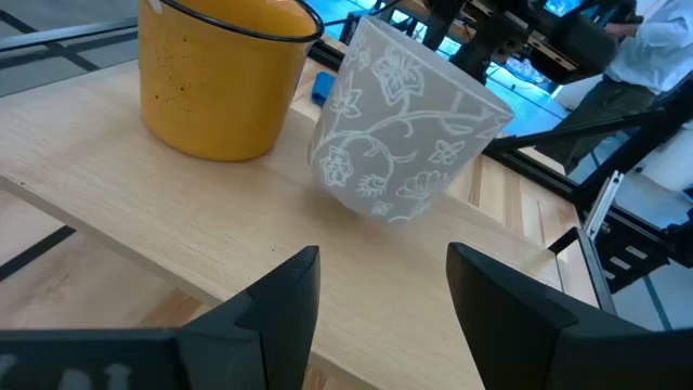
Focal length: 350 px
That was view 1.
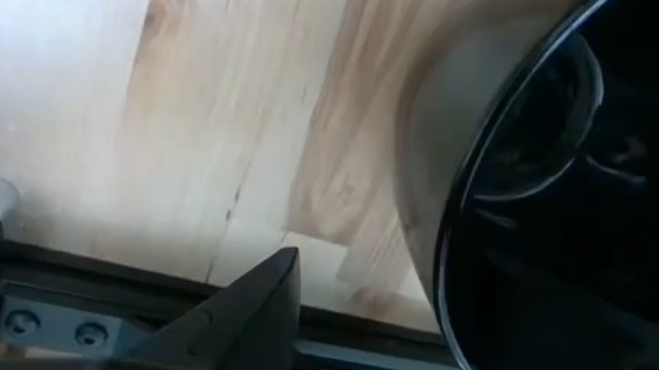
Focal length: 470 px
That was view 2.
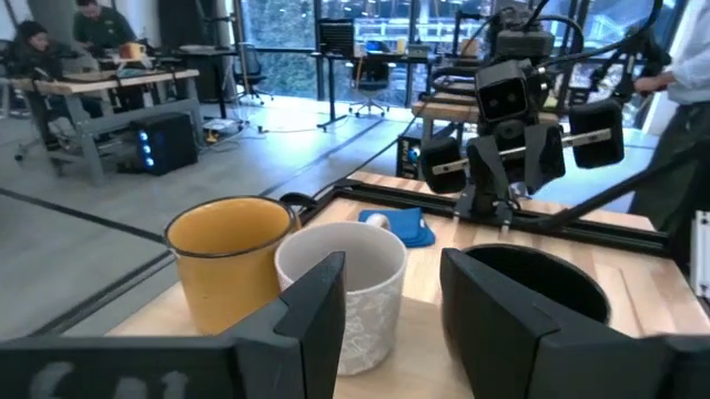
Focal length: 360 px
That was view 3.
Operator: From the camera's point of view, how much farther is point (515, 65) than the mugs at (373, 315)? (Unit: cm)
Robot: Point (515, 65) sits 10.1 cm further back.
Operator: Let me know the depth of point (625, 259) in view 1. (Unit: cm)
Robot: About 81.6 cm.
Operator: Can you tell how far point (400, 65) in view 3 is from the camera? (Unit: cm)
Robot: I'd estimate 486.1 cm.
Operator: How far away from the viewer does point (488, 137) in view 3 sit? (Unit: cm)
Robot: About 37.1 cm from the camera.
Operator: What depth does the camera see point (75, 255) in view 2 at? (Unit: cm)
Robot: Somewhere near 16.7 cm.
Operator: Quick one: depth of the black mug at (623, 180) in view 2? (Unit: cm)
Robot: It's roughly 16.5 cm from the lens.
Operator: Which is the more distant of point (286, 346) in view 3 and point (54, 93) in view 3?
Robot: Point (54, 93) in view 3, I'd say.
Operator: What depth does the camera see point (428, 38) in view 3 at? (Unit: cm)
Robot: 450.0 cm, roughly.
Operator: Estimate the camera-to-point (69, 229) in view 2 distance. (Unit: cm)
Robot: Depth: 16.3 cm.
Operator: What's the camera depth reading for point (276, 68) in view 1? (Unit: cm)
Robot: Around 20.8 cm.
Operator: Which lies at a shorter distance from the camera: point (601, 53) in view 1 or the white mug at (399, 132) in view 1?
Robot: Looks like the white mug at (399, 132) in view 1.
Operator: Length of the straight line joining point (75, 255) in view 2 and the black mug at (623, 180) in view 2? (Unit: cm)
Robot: Around 19.9 cm.
